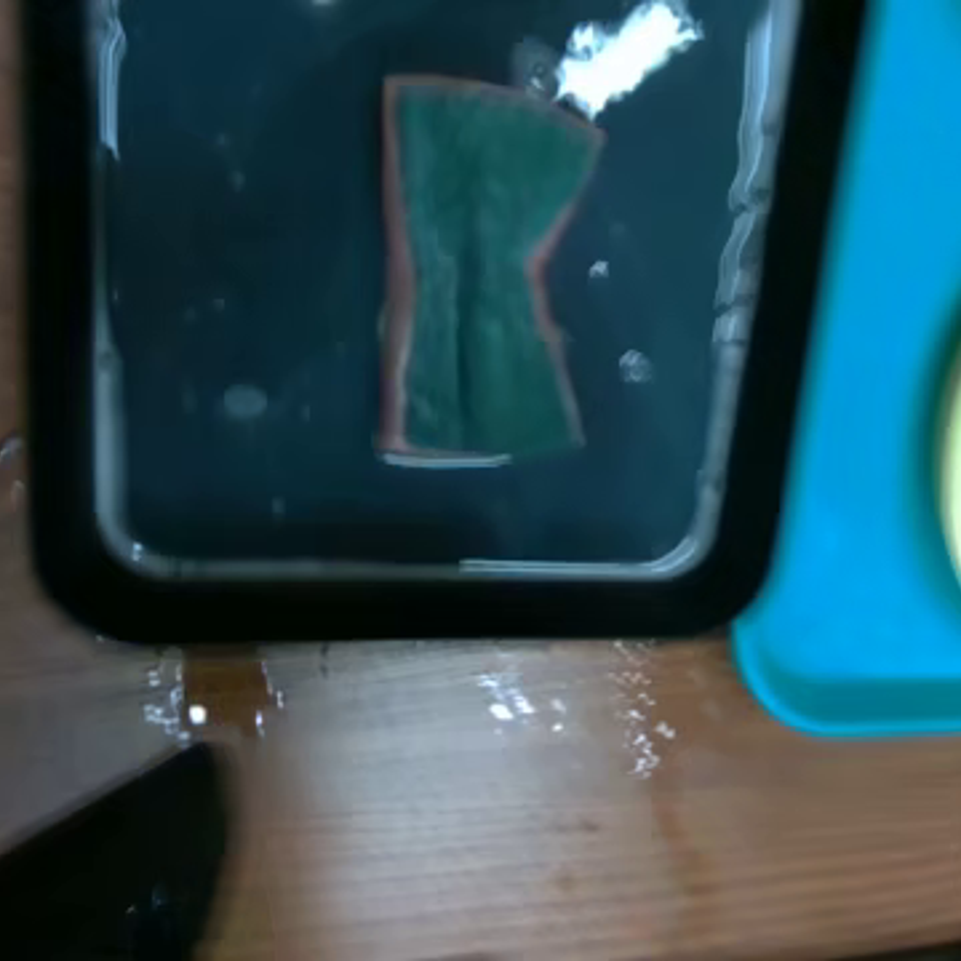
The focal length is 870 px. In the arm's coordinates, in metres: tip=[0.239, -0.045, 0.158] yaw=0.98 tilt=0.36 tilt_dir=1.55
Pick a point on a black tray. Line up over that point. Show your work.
Black tray: pixel (60, 401)
Going straight down, the gripper lands at: (434, 457)
Error right in the image ≈ -0.090 m
Error up in the image ≈ 0.020 m
Image right, in the arm's axes = (cos(yaw), sin(yaw)) = (cos(0.98), sin(0.98)) = (0.557, 0.830)
Image up, in the arm's axes = (-sin(yaw), cos(yaw)) = (-0.830, 0.557)
Move = error right × image right + error up × image up = -0.090 × (0.557, 0.830) + 0.020 × (-0.830, 0.557) = (-0.067, -0.064) m
New position = tip + move = (0.239, -0.045) + (-0.067, -0.064) = (0.172, -0.109) m
Distance to move = √((-0.067)² + (-0.064)²) = 0.093 m
Lined up before moving (within 0.02 m)? 0.093 ≥ 0.02, so no
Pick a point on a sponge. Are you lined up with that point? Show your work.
Sponge: pixel (476, 268)
Going straight down, the gripper lands at: (434, 457)
Error right in the image ≈ 0.012 m
Error up in the image ≈ 0.052 m
Image right, in the arm's axes = (cos(yaw), sin(yaw)) = (cos(0.98), sin(0.98)) = (0.557, 0.830)
Image up, in the arm's axes = (-sin(yaw), cos(yaw)) = (-0.830, 0.557)
Move = error right × image right + error up × image up = 0.012 × (0.557, 0.830) + 0.052 × (-0.830, 0.557) = (-0.036, 0.039) m
New position = tip + move = (0.239, -0.045) + (-0.036, 0.039) = (0.203, -0.006) m
Distance to move = √((-0.036)² + 0.039²) = 0.053 m
Lined up (within 0.02 m)? 0.053 ≥ 0.02, so no
